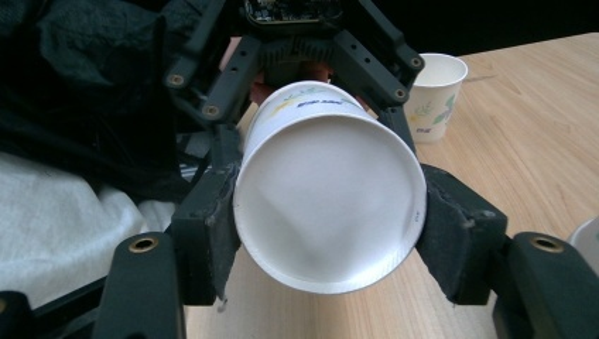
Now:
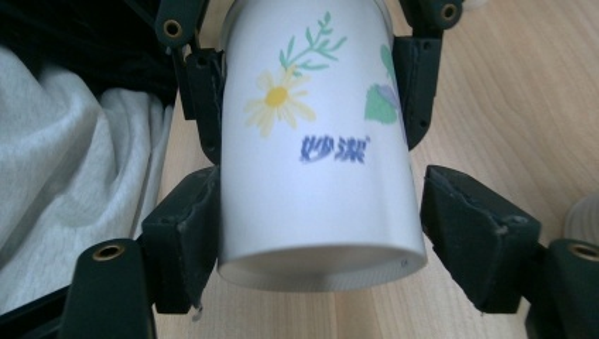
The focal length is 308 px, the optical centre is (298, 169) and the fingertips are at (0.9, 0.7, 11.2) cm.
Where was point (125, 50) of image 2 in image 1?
[158, 171]
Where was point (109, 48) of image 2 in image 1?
[148, 171]
